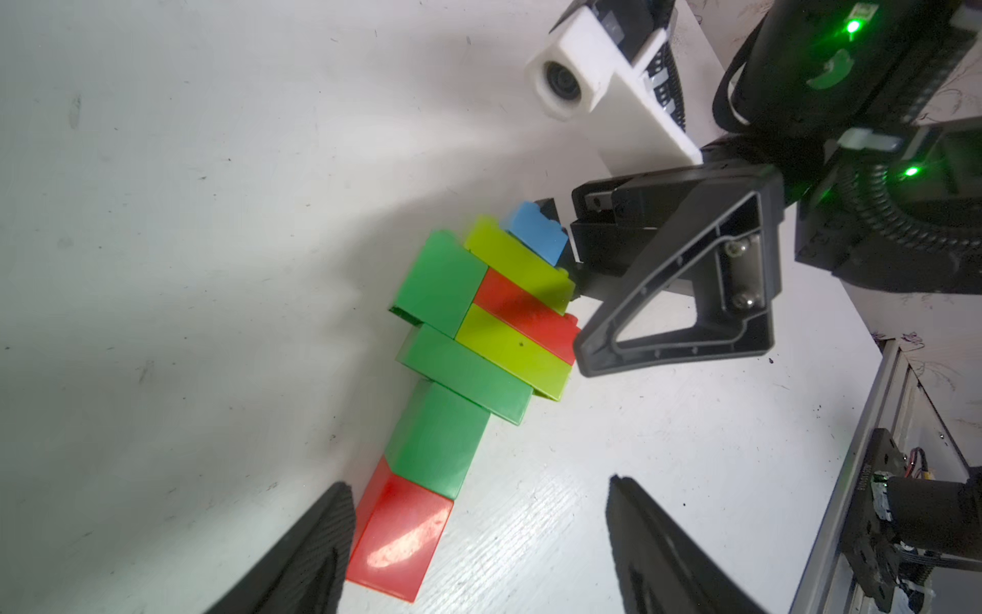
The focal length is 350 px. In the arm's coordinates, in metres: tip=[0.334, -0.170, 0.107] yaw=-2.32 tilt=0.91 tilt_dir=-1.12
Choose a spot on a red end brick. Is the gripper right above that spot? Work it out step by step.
Red end brick: at (397, 531)
Spot straight below the gripper: (421, 476)
Gap right in the picture ≈ -0.008 m
Gap up in the picture ≈ -0.020 m
Picture right, in the arm's axes = (cos(yaw), sin(yaw)) = (cos(-2.32), sin(-2.32)) = (-0.681, -0.732)
Picture up, in the arm's axes = (-sin(yaw), cos(yaw)) = (0.732, -0.681)
Move = gap right × picture right + gap up × picture up = -0.008 × (-0.681, -0.732) + (-0.020) × (0.732, -0.681) = (-0.009, 0.019) m
Goal = tip + move = (0.334, -0.170) + (-0.009, 0.019) = (0.325, -0.151) m
Distance to move = √((-0.009)² + 0.019²) = 0.021 m
Lined up (within 0.02 m)? 0.021 ≥ 0.02, so no
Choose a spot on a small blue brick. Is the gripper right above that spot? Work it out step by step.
Small blue brick: at (535, 233)
Spot straight below the gripper: (421, 476)
Gap right in the picture ≈ 0.048 m
Gap up in the picture ≈ 0.111 m
Picture right, in the arm's axes = (cos(yaw), sin(yaw)) = (cos(-2.32), sin(-2.32)) = (-0.681, -0.732)
Picture up, in the arm's axes = (-sin(yaw), cos(yaw)) = (0.732, -0.681)
Move = gap right × picture right + gap up × picture up = 0.048 × (-0.681, -0.732) + 0.111 × (0.732, -0.681) = (0.049, -0.111) m
Goal = tip + move = (0.334, -0.170) + (0.049, -0.111) = (0.383, -0.281) m
Distance to move = √(0.049² + (-0.111)²) = 0.121 m
Lined up (within 0.02 m)? 0.121 ≥ 0.02, so no
